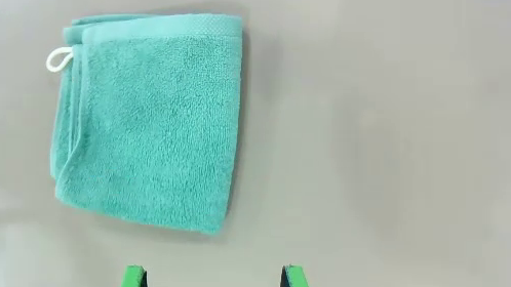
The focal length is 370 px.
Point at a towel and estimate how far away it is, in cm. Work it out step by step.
Pixel: (153, 134)
Edges: (137, 221), (146, 14)
Apparent span = sqrt((146 - 137)^2 + (221 - 14)^2) = 207 px
Physical span: about 18.2 cm
Distance = focal length * physical span / apparent span = 370 * 18.2 / 207 = 32.5 cm
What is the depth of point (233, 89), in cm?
29.0
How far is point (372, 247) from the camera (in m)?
0.30
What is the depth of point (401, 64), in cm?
26.4
